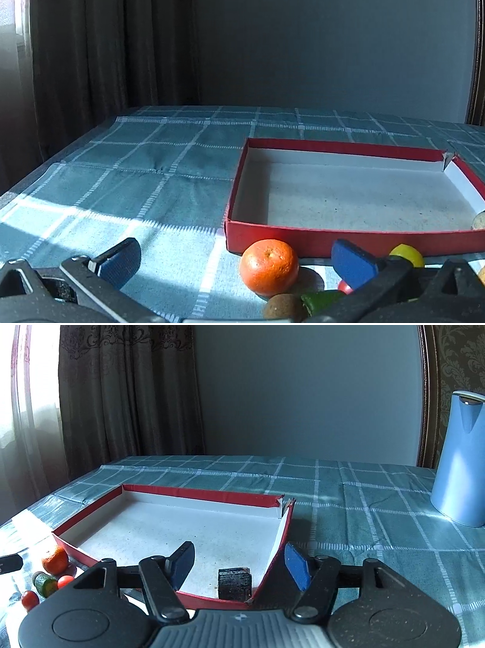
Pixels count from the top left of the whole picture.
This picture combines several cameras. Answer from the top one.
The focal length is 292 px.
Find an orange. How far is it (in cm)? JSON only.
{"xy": [268, 271], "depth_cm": 19.3}
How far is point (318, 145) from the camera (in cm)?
38.8
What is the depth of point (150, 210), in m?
0.303
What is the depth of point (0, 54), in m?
0.528
